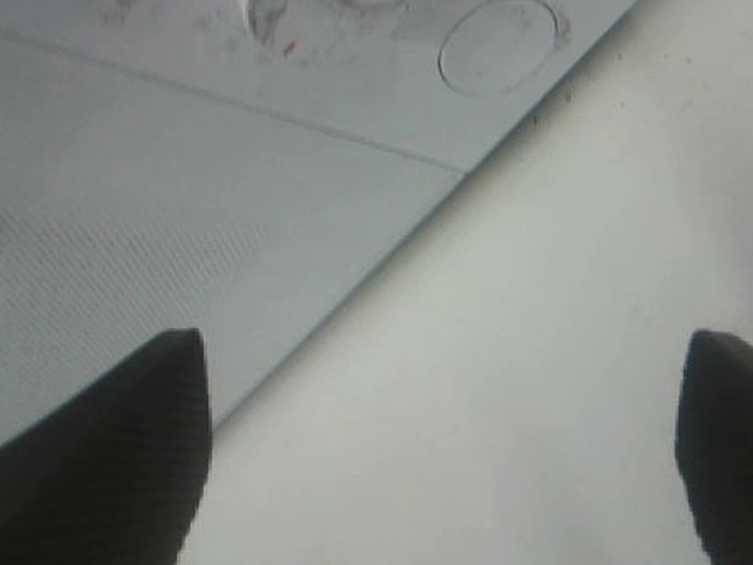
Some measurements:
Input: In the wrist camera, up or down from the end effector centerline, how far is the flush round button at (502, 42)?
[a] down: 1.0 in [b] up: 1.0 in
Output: b
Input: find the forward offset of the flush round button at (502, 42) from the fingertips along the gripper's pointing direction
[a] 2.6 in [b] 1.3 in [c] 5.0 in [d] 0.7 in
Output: c
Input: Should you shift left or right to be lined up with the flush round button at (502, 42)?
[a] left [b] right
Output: b
